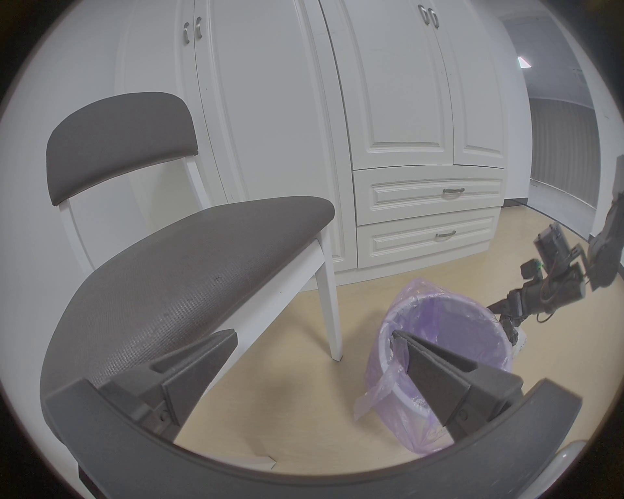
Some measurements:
Query: In terms of depth, which comes first from the camera: the spot at (305, 108) or the spot at (249, 357)?
Result: The spot at (305, 108).
Query: How far is the spot at (173, 155) to the spot at (364, 338)? No need to be exact.
Result: 73 cm.
Query: From the camera, how far is the spot at (232, 312)? No need to be exact.
Result: 12 cm.
Query: Would the spot at (173, 155) be more than 60 cm from the camera in this shot?
Result: No.
Query: Depth ordering question: the spot at (286, 221) in front of the spot at (323, 148) relative to the camera?
Result: Yes.
